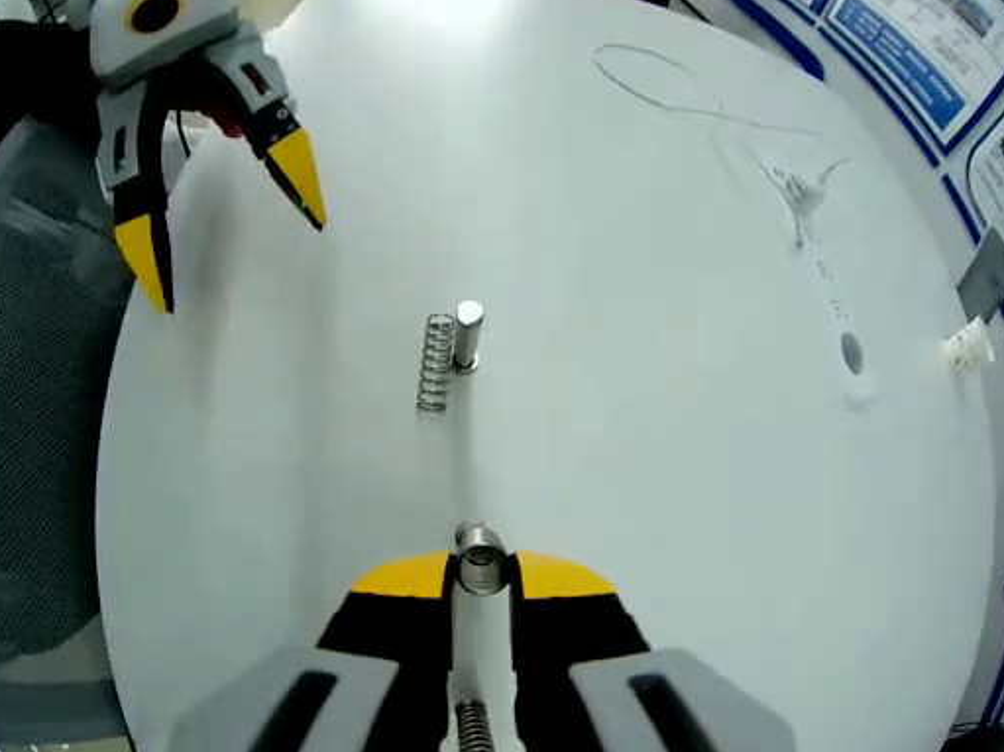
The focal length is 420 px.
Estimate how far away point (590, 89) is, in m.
0.338
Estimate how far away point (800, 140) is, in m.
0.386
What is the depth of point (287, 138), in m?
0.152
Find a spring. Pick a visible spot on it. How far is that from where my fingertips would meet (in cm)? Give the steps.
Where the fingertips would meet: pixel (496, 548), depth ≈ 12.5 cm
Spring: pixel (441, 324), depth ≈ 22.7 cm
Ahead = object depth - fingertip depth = 22.7 - 12.5 = 10.2 cm
Right of the fingertips ≈ -2.8 cm
Down from the fingertips ≈ -8.1 cm
Total distance = √(ahead² + right² + down²) = √(10.2² + (-2.8)² + (-8.1)²) = 13.3 cm
